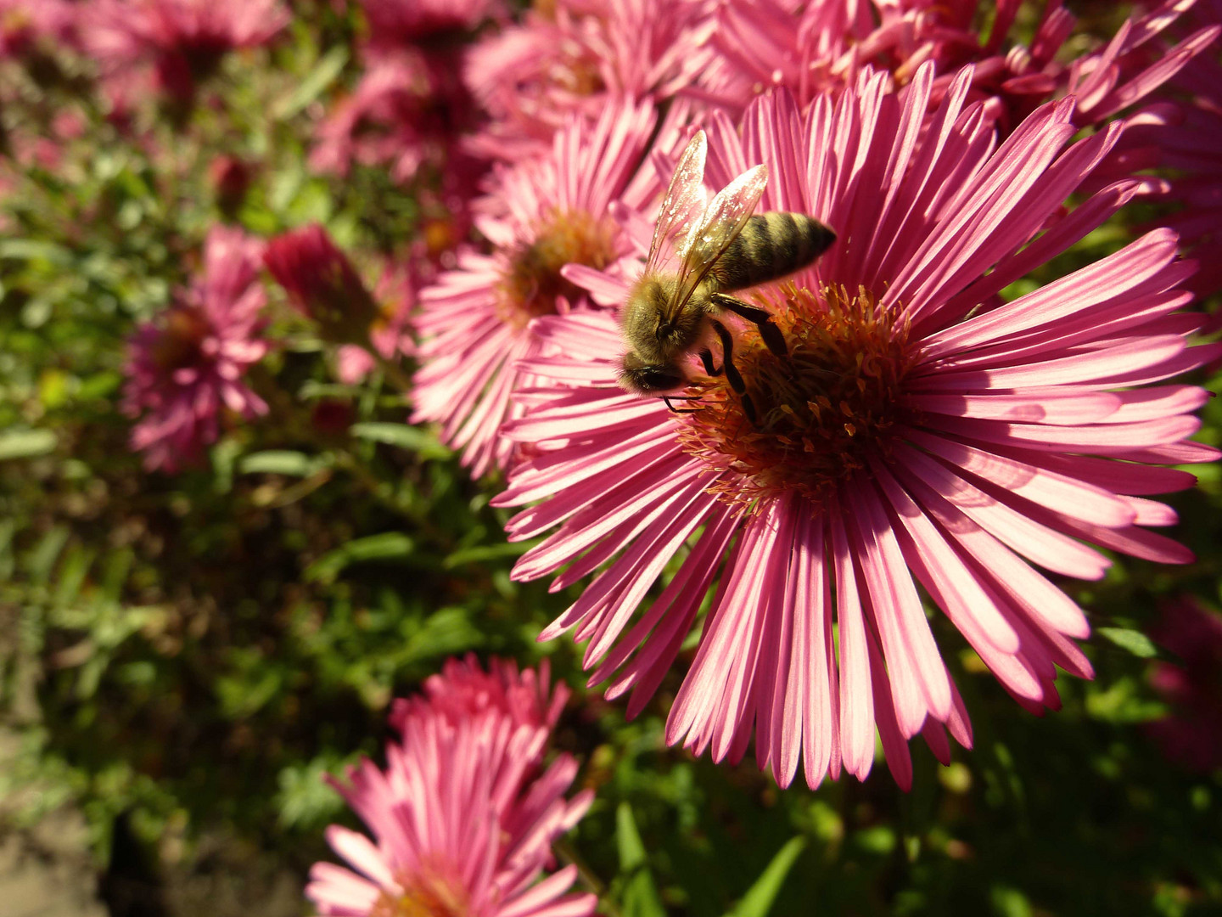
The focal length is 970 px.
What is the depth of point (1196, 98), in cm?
6.3
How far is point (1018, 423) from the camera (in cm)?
4.8
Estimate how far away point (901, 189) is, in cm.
5.3
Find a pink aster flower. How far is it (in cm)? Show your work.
Location: (527, 274)
Endpoints: (443, 435), (626, 105)
Span in pixels = √((626 - 443)² + (435 - 105)²) = 377 px
Actual span ≈ 3.0 cm
Distance from the camera = focal length · actual span / span in pixels = 970 · 3.0 / 377 = 7.7 cm
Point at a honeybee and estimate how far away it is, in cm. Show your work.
Location: (709, 278)
Endpoints: (647, 392), (765, 168)
Span in pixels = √((765 - 647)² + (392 - 168)²) = 253 px
Actual span ≈ 1.5 cm
Distance from the camera = focal length · actual span / span in pixels = 970 · 1.5 / 253 = 5.8 cm
